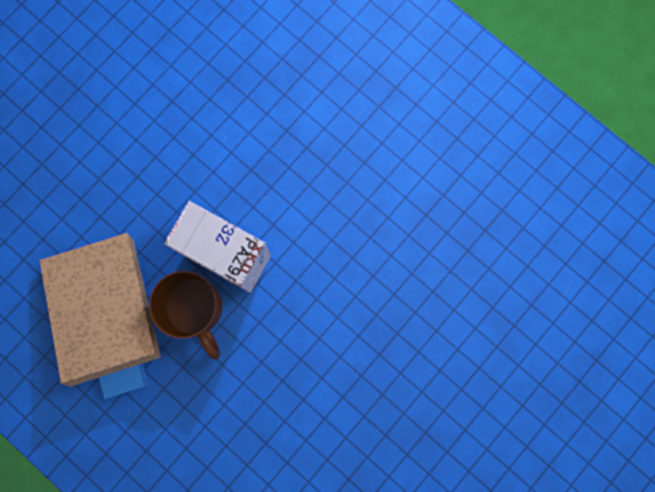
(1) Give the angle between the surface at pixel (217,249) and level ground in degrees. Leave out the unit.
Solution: 0
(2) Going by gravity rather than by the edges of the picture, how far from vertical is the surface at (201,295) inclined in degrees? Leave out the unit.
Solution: 90
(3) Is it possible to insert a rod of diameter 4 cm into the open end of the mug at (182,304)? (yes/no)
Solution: yes
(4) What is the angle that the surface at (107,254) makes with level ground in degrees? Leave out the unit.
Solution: 13
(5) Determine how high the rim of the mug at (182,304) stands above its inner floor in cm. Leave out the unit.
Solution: 7
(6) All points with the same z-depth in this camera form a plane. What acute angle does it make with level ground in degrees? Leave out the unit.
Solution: 8
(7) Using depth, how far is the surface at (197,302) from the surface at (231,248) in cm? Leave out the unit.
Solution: 13
